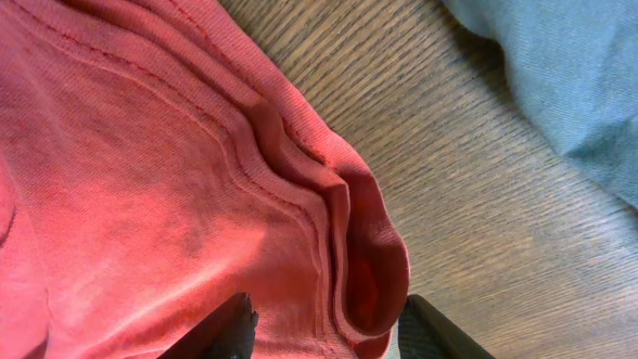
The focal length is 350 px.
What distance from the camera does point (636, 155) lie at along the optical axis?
8.3 cm

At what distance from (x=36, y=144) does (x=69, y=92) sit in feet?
0.09

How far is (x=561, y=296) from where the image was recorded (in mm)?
140

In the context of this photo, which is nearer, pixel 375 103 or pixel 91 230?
pixel 375 103

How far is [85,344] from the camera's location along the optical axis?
178 millimetres

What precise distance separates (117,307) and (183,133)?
3.99 inches

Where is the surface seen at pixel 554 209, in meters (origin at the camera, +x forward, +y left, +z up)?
(0.115, -0.079, -0.010)

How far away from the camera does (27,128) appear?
4.61 inches

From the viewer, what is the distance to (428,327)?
7.2 cm

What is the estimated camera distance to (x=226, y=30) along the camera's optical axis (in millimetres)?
93

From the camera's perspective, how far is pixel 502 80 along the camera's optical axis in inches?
3.64

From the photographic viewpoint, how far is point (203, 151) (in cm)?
11.4

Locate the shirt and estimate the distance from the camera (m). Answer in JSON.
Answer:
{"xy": [144, 174], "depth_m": 0.123}

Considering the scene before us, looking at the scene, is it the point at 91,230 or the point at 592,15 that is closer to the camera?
the point at 592,15

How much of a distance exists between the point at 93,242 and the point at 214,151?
0.07 meters

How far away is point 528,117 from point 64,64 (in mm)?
125

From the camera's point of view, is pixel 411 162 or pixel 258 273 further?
pixel 258 273

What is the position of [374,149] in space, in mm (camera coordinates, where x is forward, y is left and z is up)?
(111, -18, 10)
